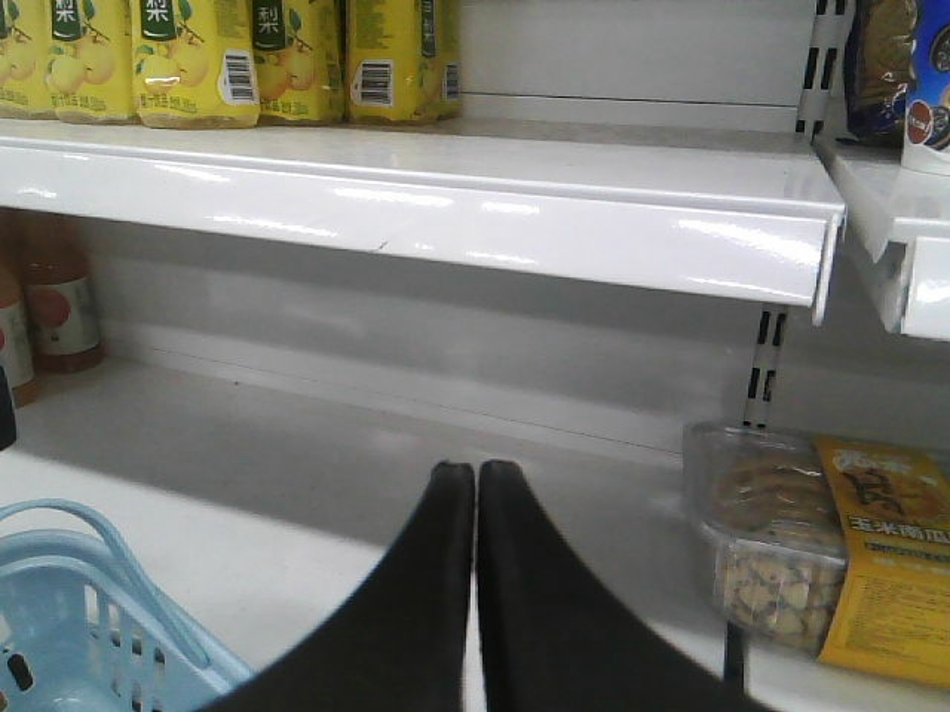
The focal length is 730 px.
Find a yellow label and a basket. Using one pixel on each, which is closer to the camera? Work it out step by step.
Yellow label: pixel (892, 493), depth: about 45.4 cm
Basket: pixel (94, 638), depth: about 37.4 cm
Comparison: 37.4 < 45.4
Answer: basket
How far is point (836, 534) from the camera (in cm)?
41.9
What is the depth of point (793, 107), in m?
0.54
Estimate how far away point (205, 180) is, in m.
0.32
